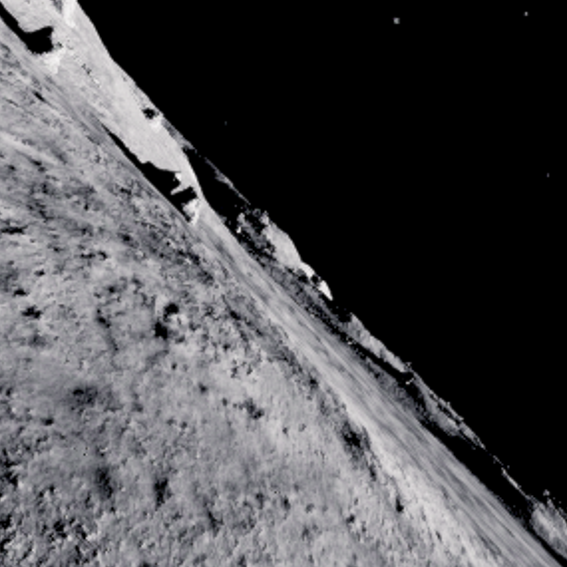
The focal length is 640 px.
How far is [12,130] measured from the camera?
63.4 ft

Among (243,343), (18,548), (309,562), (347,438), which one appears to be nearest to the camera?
(18,548)

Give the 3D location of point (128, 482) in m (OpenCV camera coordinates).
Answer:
(-2.23, 2.99, 9.64)

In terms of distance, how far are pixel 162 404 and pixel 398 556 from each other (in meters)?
8.74

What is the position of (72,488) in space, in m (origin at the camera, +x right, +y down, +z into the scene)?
(-2.69, 2.73, 8.65)

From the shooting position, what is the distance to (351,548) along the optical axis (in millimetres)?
14480

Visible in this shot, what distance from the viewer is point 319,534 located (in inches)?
537

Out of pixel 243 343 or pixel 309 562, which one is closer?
pixel 309 562

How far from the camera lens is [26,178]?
16.7 m

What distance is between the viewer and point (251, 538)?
438 inches

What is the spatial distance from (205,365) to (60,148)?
10742 millimetres

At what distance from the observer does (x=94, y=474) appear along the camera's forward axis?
9.21 m

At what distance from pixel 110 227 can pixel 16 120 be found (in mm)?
4589

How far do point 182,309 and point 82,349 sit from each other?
662 cm

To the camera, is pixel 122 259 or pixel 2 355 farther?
pixel 122 259

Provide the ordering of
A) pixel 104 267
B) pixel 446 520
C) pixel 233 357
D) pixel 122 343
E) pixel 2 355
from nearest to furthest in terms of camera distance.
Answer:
pixel 2 355, pixel 122 343, pixel 104 267, pixel 233 357, pixel 446 520

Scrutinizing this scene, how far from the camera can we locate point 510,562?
125 ft

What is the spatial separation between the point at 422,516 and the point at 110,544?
18.9m

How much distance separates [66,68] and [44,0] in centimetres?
1267

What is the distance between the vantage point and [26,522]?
25.0 feet

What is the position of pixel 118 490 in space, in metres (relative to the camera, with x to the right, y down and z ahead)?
(-2.29, 3.00, 9.31)

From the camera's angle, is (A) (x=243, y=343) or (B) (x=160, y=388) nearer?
(B) (x=160, y=388)

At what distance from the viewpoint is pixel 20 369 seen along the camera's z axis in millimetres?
9954
